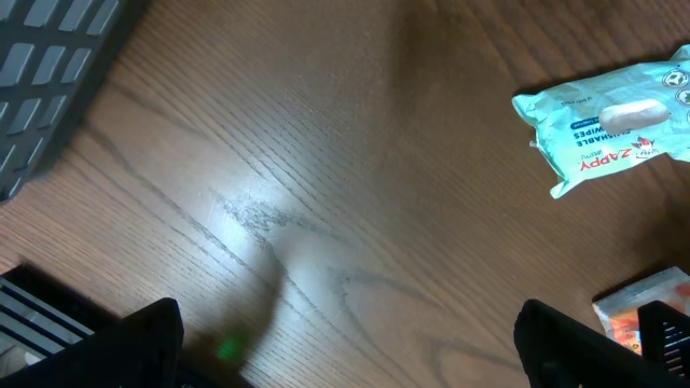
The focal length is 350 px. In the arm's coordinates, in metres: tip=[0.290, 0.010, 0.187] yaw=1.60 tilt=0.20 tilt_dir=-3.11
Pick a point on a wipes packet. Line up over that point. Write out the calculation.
Wipes packet: pixel (609, 119)
Spot straight below the gripper: (346, 174)
Offset right in the image ≈ 0.182 m
Offset up in the image ≈ 0.049 m
Image right, in the arm's axes = (cos(yaw), sin(yaw)) = (cos(1.60), sin(1.60)) = (-0.029, 1.000)
Image up, in the arm's axes = (-sin(yaw), cos(yaw)) = (-1.000, -0.029)
Move = offset right * image right + offset up * image up = 0.182 * (-0.029, 1.000) + 0.049 * (-1.000, -0.029) = (-0.054, 0.181) m
Target = tip + move = (0.290, 0.010) + (-0.054, 0.181) = (0.236, 0.191) m
Distance to move = sqrt((-0.054)^2 + 0.181^2) = 0.189 m
Lined up before moving (within 0.02 m)? 0.189 >= 0.02, so no
